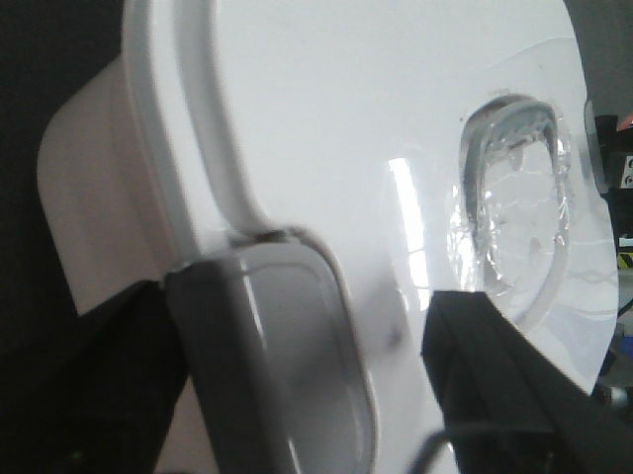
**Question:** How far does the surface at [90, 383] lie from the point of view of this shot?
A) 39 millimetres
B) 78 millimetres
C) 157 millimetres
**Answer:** B

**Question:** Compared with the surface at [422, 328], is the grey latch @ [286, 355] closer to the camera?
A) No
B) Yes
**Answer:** B

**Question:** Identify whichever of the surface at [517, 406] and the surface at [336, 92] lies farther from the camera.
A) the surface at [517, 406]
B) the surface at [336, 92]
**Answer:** B

